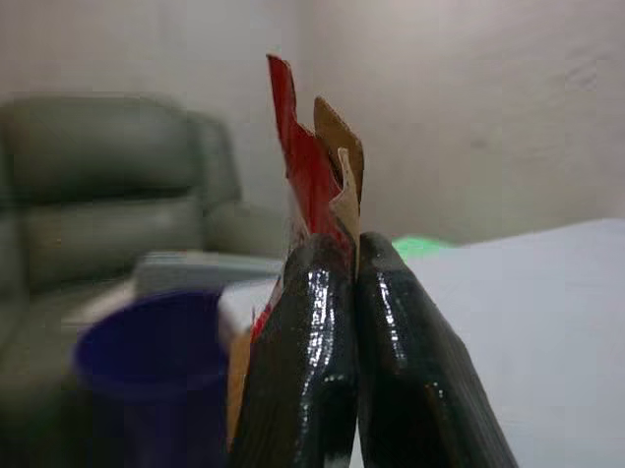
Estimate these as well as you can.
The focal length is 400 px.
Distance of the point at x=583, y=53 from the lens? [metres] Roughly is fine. 0.80 metres
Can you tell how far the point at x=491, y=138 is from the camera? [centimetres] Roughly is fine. 97 centimetres
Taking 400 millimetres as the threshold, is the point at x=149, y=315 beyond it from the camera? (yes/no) yes
